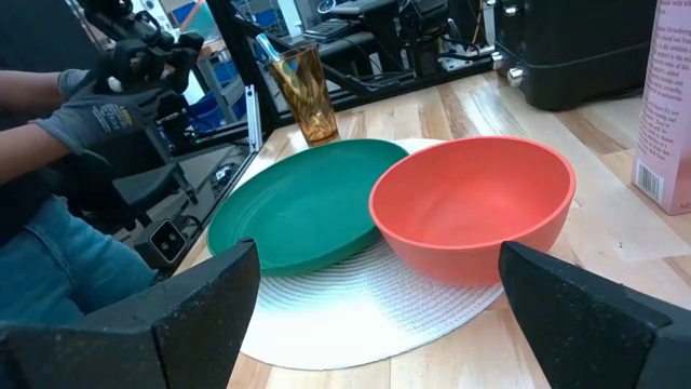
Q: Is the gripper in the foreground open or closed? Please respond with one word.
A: Open
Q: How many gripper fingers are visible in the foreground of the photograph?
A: Two fingers
Q: Is the red bowl at x=470, y=205 beyond where the jaws end up after a 30 centimeters advance along their pointing direction?
A: nope
Q: what's the side-to-side gap from the fingers to the red bowl at x=470, y=205
In cm, please.
A: right: 10.4 centimeters
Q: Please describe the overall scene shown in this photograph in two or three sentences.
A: A green plate and a coral-red bowl rest on a round, light-coloured placemat on a wooden tabletop, with an amber-coloured cup behind them and a pink carton to the right. Two dark gripper fingers extend into the foreground. On the left, a person wearing grey gloves and blue jeans is holding a black device, and various pieces of equipment are visible in the background.
